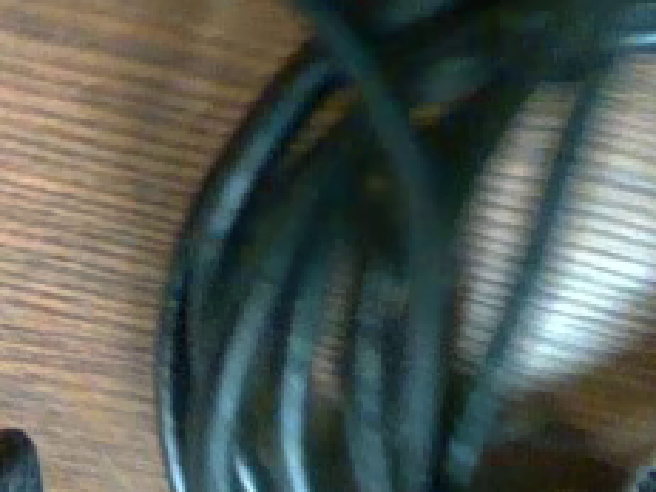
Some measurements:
Seen from the camera, the spot at pixel 149,1 lies at a depth of 11.8cm.
Seen from the camera, the spot at pixel 489,422 lies at a depth of 14.2cm.
Seen from the camera, the spot at pixel 421,362 lies at a depth of 13.0cm.
Seen from the camera, the spot at pixel 347,106 lies at a depth of 12.2cm.
